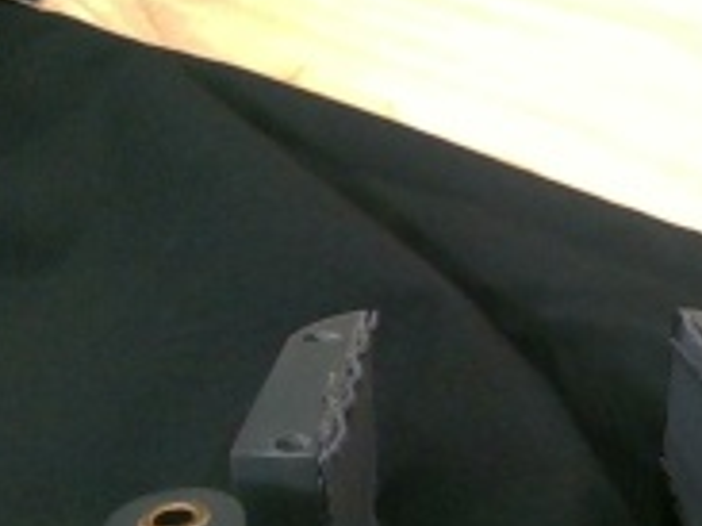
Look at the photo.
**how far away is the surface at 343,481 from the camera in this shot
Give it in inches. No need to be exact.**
3 in.

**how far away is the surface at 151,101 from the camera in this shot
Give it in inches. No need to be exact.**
8 in.

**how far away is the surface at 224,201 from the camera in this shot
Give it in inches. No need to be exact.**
7 in.

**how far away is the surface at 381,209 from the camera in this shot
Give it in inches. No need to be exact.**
8 in.

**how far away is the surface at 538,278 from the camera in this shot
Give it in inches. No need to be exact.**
6 in.

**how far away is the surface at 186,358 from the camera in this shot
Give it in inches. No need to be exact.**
7 in.

